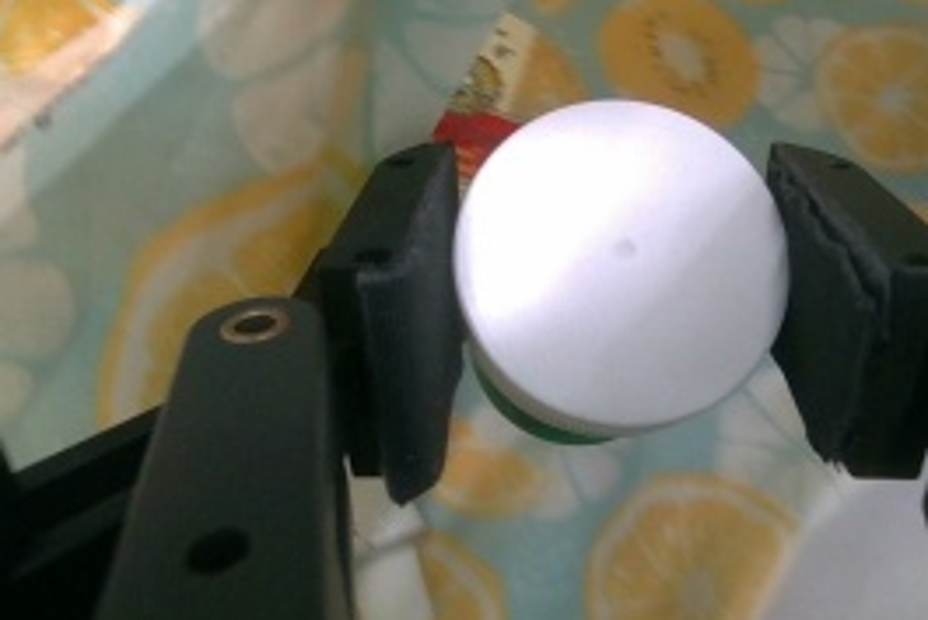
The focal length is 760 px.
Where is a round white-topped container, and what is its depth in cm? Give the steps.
Pixel: (618, 250)
Endpoints: (621, 103), (621, 436)
Size in the image = 436 - 103 = 333 px
Actual size ≈ 3.9 cm
Depth = focal length * actual size / size in the image = 760 * 3.9 / 333 = 8.9 cm
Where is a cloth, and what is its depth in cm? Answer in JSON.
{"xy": [845, 40], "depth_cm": 23.1}
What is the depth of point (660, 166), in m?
0.088
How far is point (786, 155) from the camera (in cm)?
9.9
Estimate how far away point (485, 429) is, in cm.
18.1
